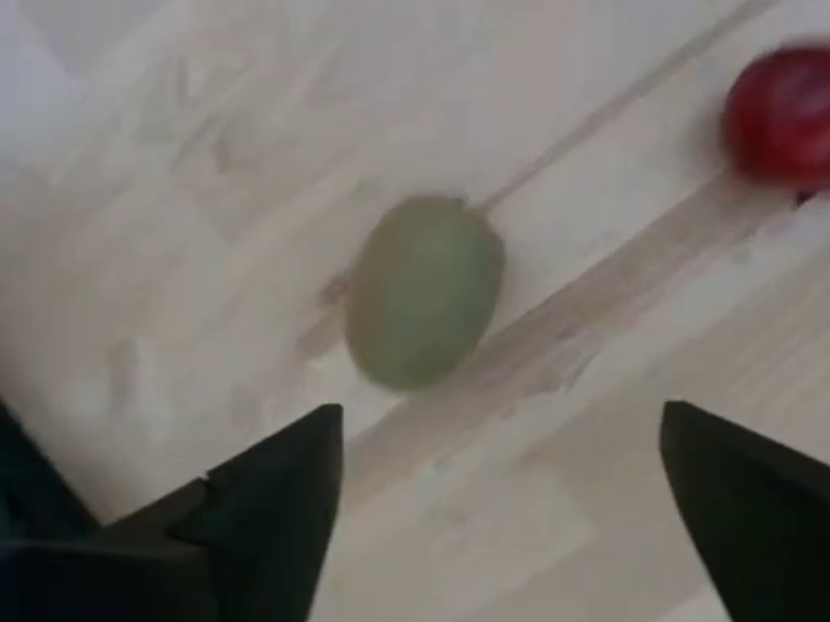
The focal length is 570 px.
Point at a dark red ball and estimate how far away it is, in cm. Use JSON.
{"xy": [804, 106], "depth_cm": 18.0}
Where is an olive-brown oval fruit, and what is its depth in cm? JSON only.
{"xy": [425, 288], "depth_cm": 20.1}
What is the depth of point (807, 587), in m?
0.068
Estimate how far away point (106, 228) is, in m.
0.259
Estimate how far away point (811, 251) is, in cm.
22.1
